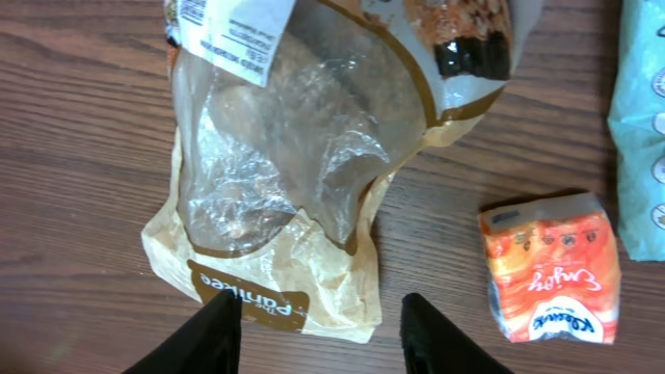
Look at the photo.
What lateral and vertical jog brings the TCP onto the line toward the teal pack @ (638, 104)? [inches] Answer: right: 4.6 and up: 1.8
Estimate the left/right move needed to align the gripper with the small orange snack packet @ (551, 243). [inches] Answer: right: 3.8
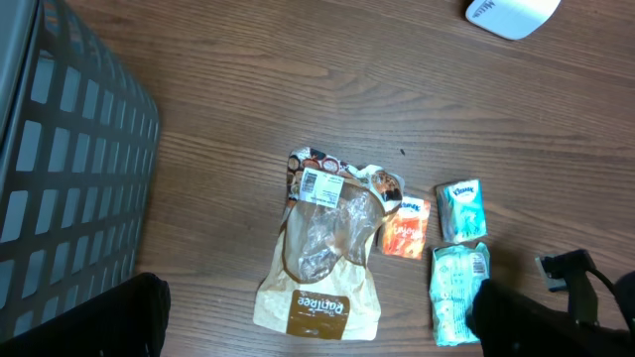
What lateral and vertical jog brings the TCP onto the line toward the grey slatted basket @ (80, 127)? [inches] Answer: left: 6.1 and up: 0.4
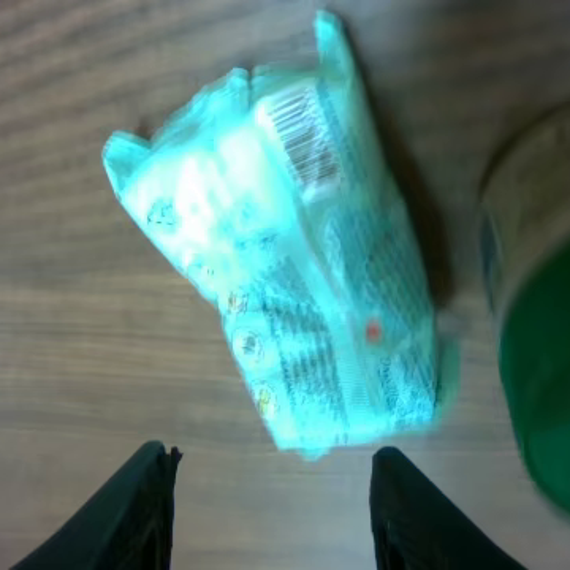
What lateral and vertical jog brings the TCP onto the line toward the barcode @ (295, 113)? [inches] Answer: right: 0.1 and up: 2.2
